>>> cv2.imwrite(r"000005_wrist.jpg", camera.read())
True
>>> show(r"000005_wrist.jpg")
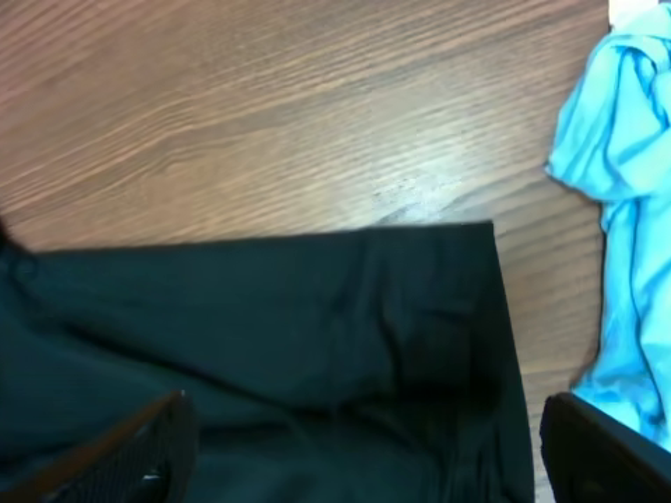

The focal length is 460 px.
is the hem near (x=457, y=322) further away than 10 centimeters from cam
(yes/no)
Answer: Yes
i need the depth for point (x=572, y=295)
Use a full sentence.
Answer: From the viewpoint of this photo, point (x=572, y=295) is 27 centimeters away.
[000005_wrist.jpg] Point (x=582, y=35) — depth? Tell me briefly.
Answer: Point (x=582, y=35) is at a depth of 26 centimeters.
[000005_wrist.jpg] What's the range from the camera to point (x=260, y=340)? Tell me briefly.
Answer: Point (x=260, y=340) sits 32 centimeters from the camera.
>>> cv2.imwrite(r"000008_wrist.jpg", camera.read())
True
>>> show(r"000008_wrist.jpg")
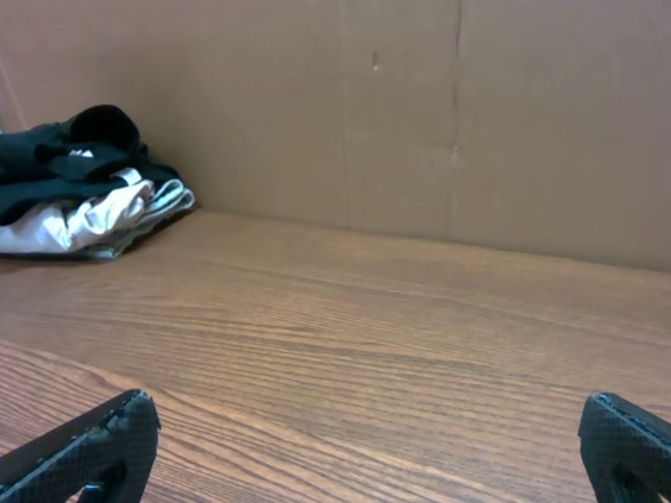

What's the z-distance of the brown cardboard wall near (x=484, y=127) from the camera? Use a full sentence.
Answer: The estimated depth of the brown cardboard wall near (x=484, y=127) from the camera is 54 centimeters.
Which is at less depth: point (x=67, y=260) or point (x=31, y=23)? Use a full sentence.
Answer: The nearer to the camera, of point (x=67, y=260) and point (x=31, y=23), is point (x=67, y=260).
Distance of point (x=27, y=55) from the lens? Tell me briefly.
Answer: The depth of point (x=27, y=55) is 79 centimeters.
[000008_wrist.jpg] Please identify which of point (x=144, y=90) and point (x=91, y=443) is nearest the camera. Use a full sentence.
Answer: For point (x=144, y=90) versus point (x=91, y=443), closer to the camera is point (x=91, y=443).
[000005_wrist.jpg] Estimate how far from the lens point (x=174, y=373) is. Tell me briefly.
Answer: Looking through the camera, point (x=174, y=373) is about 34 centimeters away.
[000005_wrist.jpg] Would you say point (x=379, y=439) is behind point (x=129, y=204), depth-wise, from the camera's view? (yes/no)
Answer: No
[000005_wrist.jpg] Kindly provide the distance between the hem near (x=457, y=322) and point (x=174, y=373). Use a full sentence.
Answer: The vector from the hem near (x=457, y=322) to point (x=174, y=373) has a length of 21 centimeters.
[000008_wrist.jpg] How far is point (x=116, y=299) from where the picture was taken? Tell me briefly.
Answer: The photo places point (x=116, y=299) at a depth of 52 centimeters.
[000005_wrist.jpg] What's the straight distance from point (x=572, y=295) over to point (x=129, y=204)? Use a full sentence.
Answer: The segment joining point (x=572, y=295) and point (x=129, y=204) has a length of 31 centimeters.
